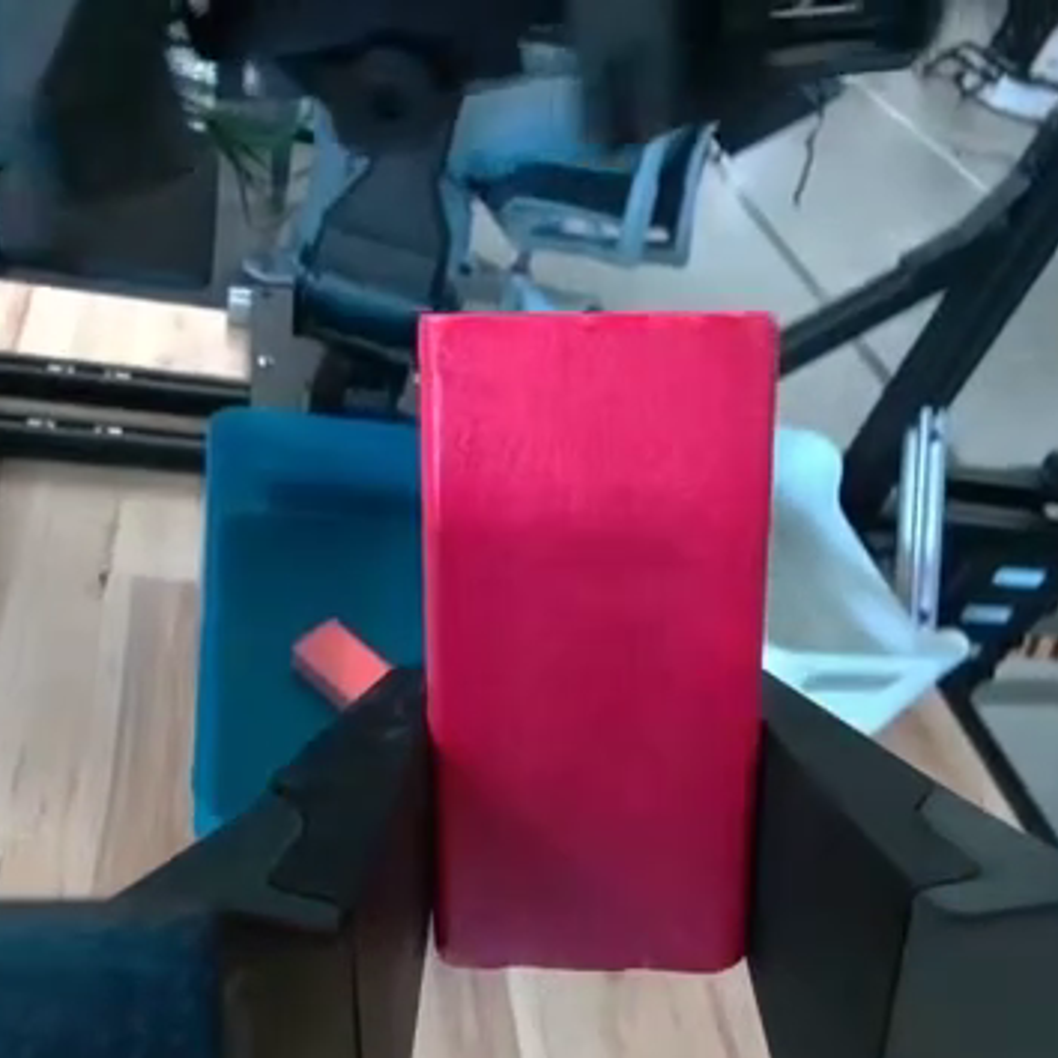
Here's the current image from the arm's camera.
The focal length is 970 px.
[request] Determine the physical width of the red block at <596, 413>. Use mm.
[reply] Around 29 millimeters, I'd say.
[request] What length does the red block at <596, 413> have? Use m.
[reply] It's about 0.058 meters long.
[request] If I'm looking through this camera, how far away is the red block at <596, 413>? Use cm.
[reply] 8.1 centimeters, roughly.
